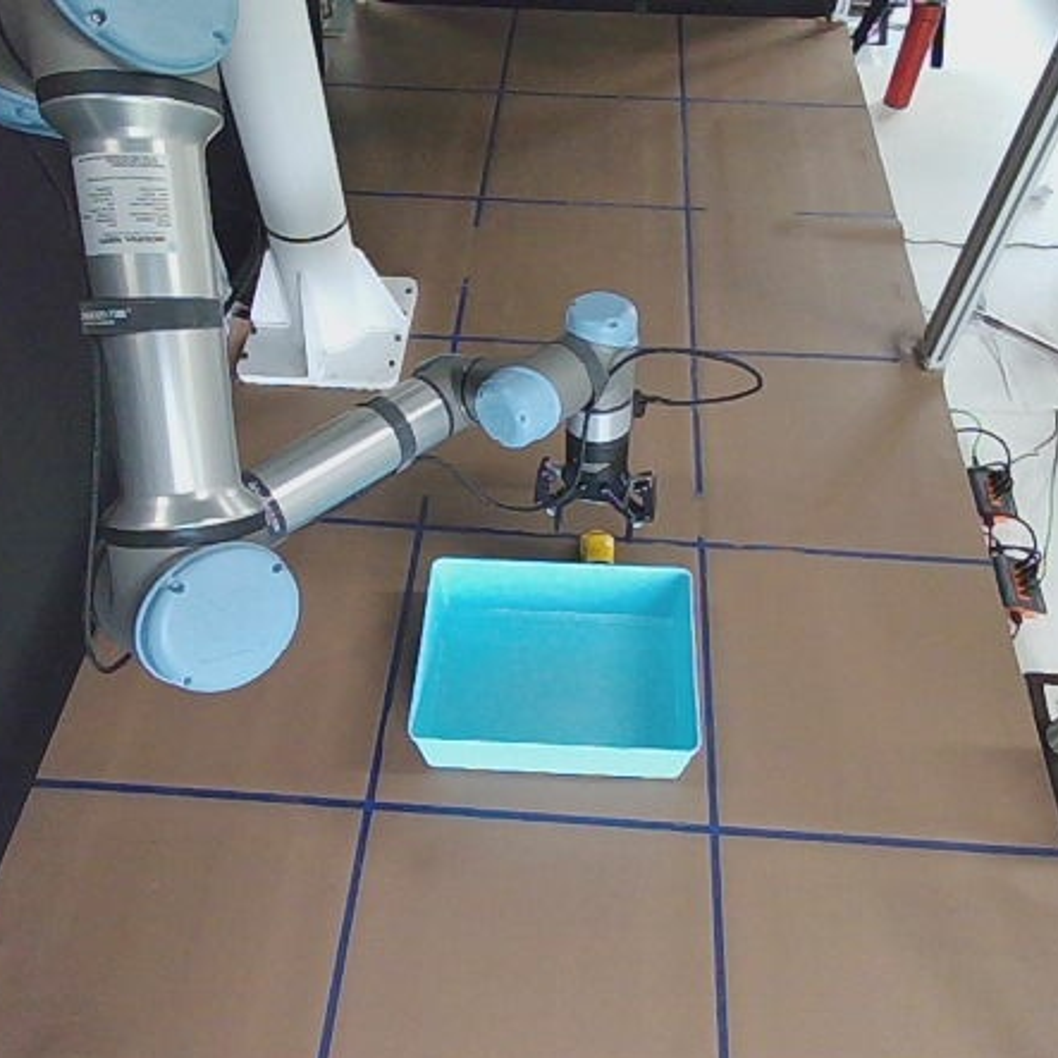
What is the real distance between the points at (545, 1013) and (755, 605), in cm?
56.8
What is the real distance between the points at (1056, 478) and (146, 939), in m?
1.46
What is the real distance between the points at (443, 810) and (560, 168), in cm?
132.9
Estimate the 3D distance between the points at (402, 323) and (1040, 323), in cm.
117.9
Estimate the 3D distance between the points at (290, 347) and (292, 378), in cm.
6.8
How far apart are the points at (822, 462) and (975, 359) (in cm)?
51.3
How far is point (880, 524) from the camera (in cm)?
126.2
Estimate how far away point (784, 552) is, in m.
1.23
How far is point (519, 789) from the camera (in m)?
1.03
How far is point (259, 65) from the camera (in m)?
1.07
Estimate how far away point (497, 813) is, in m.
1.02
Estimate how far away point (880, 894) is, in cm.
96.8
